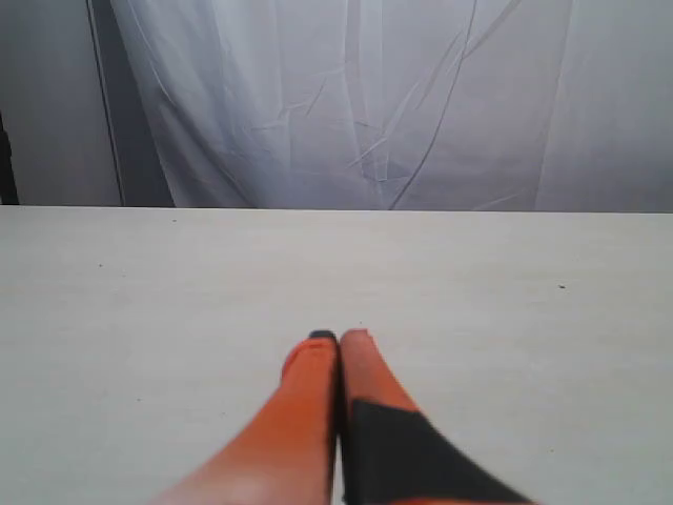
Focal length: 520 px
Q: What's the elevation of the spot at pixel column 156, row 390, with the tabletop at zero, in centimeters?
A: It's 0.0 cm up.
